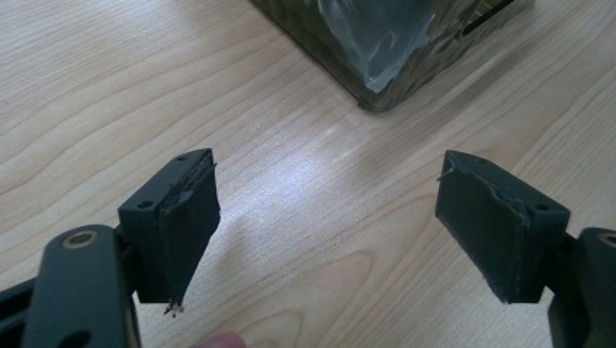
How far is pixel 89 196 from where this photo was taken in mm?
128

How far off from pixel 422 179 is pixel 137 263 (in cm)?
11.7

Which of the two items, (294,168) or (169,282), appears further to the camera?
(294,168)

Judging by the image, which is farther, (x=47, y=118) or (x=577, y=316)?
(x=47, y=118)

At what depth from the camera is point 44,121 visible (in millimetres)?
139

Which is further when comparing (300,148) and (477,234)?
(300,148)

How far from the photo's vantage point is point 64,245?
67 millimetres

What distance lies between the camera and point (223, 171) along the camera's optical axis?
0.137 meters

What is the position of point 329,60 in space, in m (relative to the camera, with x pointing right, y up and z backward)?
(0.010, 0.057, -0.156)

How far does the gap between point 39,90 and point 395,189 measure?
0.170 meters

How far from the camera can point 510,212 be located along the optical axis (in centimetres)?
7.1

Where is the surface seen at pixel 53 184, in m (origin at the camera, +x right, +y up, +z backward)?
(-0.105, -0.004, -0.129)

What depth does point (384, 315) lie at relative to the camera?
0.120 m

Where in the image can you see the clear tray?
(392, 80)

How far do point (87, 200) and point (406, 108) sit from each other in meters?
0.149

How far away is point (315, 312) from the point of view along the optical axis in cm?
11.9

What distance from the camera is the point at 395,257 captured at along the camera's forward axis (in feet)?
0.423

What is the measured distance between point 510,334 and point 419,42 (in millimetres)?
116
